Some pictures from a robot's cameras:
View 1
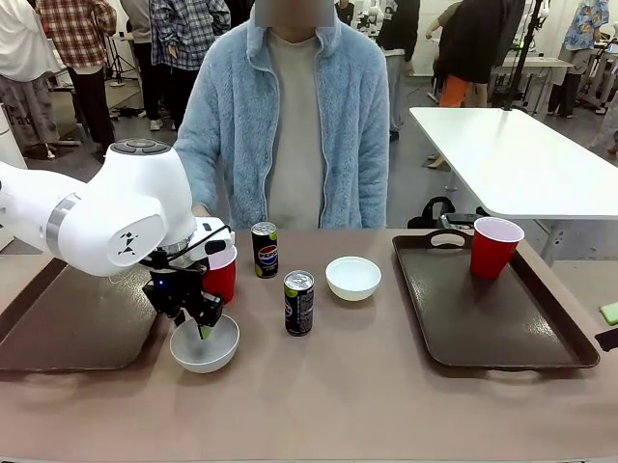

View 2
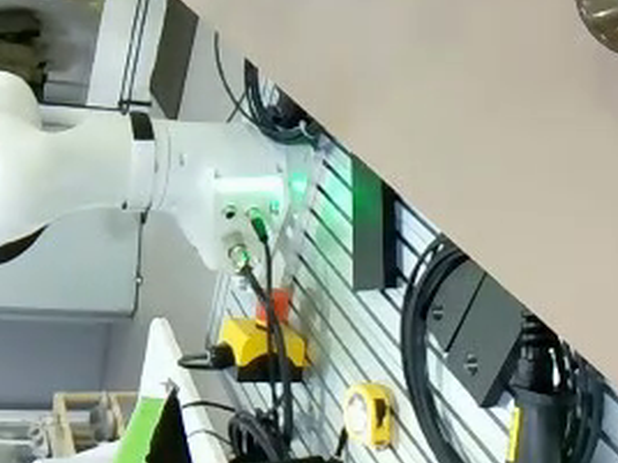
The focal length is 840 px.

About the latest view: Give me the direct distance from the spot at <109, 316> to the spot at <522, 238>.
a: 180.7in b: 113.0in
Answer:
a
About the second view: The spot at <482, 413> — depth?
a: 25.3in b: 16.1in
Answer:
a
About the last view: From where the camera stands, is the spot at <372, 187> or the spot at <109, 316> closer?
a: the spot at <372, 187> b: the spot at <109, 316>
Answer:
a
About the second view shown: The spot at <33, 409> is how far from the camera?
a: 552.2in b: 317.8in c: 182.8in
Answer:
c
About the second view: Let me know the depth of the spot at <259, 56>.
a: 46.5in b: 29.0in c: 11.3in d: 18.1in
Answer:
b
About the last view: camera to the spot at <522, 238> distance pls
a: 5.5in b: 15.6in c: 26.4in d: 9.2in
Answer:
b
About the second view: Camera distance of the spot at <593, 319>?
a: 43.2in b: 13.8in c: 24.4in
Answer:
b
